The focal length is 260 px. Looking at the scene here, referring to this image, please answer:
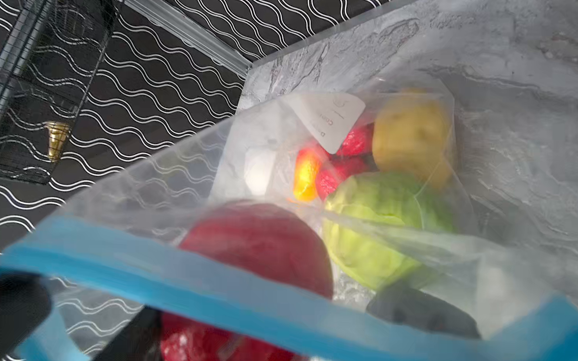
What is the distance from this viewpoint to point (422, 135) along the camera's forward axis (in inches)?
8.81

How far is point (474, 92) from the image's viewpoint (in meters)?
0.248

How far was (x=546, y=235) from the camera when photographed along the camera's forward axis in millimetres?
195

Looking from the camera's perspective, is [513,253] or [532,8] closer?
[513,253]

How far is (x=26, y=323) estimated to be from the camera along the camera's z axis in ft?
0.231

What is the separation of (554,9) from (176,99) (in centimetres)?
61.7

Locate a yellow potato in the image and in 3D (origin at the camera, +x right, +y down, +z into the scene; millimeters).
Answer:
[410,142], at (102, -31, 226)

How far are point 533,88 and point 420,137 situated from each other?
0.095 m

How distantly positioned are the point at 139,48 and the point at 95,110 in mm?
155

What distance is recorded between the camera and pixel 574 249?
18.5 cm

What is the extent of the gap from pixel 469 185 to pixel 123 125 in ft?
1.956

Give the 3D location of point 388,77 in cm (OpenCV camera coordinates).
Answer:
(12.2, -12.0, 32.0)

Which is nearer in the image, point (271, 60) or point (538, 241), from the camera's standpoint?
point (538, 241)

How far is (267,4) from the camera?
18.13 inches

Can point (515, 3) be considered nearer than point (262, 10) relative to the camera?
Yes

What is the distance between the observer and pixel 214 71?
644 millimetres

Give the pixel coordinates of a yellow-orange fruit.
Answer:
(306, 178)

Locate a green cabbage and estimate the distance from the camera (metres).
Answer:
[373,227], 0.190 metres

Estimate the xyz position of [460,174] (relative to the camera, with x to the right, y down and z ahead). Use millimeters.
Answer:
(151, -6, 240)

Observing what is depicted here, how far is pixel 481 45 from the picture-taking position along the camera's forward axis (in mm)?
252

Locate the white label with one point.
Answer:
[333,118]
